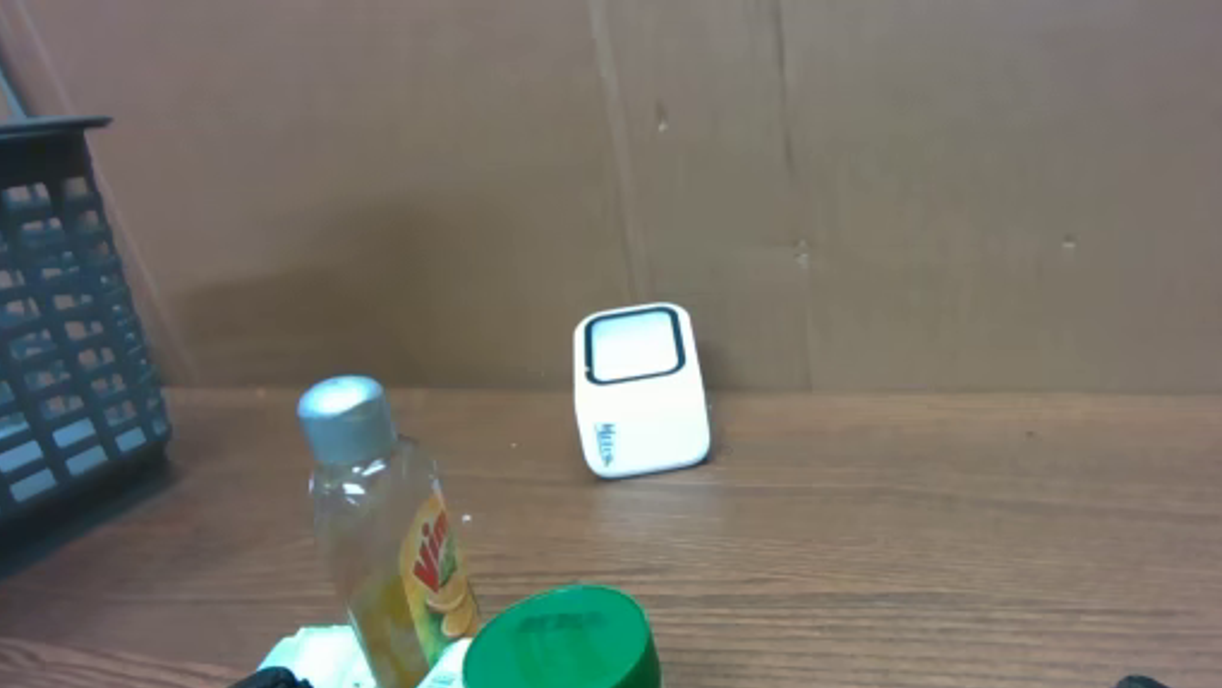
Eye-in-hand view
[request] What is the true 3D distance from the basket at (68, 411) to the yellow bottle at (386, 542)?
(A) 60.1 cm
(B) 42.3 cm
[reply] B
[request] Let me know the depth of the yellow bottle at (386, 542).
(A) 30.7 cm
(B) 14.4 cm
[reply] A
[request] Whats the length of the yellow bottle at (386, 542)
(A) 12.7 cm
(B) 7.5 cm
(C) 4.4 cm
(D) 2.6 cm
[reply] A
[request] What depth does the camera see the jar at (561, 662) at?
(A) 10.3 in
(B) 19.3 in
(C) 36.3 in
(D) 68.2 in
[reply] A
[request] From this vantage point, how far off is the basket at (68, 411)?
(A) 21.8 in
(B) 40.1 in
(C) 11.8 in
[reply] A
